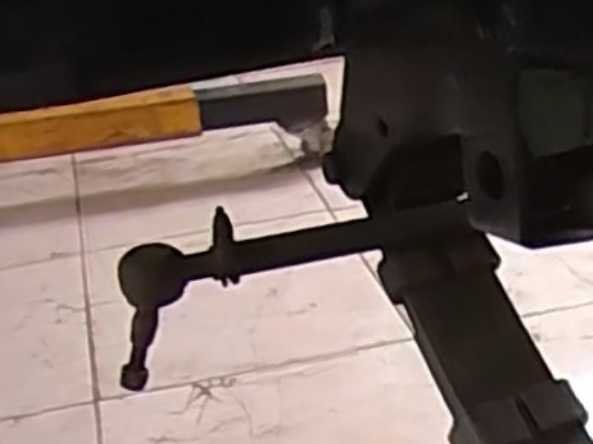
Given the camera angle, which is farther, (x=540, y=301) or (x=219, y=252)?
(x=540, y=301)

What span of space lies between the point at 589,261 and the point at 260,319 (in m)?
0.437

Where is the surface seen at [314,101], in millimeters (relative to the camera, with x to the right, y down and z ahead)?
(26, -183, 1430)

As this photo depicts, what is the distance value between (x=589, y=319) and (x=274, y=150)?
0.606 m

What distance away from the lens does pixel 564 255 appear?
48.80 inches

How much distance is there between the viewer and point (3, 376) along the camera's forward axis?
1078 mm

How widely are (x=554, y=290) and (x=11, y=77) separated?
0.796m

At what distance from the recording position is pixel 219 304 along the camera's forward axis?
3.930 ft

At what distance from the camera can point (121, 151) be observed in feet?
5.025

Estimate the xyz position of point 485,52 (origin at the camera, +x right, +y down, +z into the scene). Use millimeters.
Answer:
(83, -75, 420)

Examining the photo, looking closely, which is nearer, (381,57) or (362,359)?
(381,57)

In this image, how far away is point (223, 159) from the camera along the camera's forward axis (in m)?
1.550

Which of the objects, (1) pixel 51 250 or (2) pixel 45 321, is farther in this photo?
(1) pixel 51 250

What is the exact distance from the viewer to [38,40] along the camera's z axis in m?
0.571

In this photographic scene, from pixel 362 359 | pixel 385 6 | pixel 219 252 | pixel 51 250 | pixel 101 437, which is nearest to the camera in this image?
pixel 385 6

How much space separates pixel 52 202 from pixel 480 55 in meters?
1.110

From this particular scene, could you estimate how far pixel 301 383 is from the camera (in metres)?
1.059

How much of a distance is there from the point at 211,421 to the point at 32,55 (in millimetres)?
533

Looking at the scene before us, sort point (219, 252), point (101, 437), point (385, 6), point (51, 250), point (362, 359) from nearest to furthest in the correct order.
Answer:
1. point (385, 6)
2. point (219, 252)
3. point (101, 437)
4. point (362, 359)
5. point (51, 250)

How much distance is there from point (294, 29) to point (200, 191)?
92.5 centimetres

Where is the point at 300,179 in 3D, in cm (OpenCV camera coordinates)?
(0.6, -6.7, 147.6)

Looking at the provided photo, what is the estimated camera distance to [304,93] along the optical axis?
1414 mm

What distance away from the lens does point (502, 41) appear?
0.407 m
